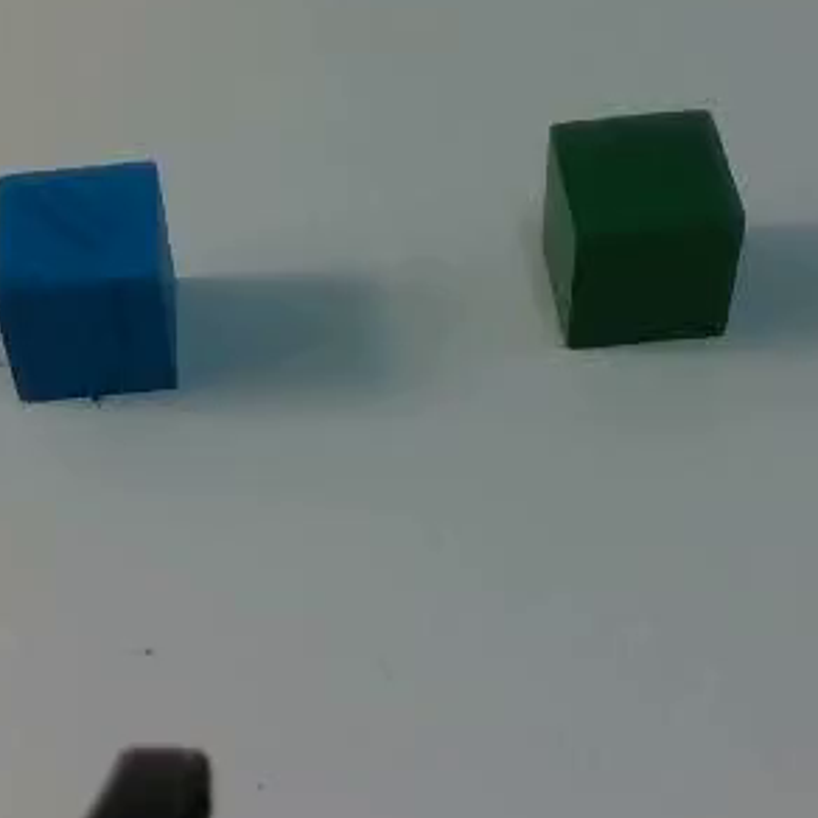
Input: I'm wondering whether the green cube is less wide than 2 cm. Return a boolean.
Output: False
Input: Tell me the distance from the viewpoint to the green cube.
Output: 48.3 cm.
